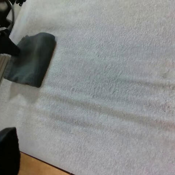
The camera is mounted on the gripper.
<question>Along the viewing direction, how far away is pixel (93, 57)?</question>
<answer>About 500mm.</answer>
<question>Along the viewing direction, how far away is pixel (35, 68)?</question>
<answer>About 566mm.</answer>
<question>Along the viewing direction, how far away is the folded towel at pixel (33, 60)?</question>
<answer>About 579mm.</answer>
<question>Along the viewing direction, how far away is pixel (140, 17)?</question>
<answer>About 461mm.</answer>
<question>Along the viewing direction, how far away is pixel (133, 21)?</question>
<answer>About 467mm.</answer>
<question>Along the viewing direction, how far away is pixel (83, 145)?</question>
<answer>About 429mm.</answer>
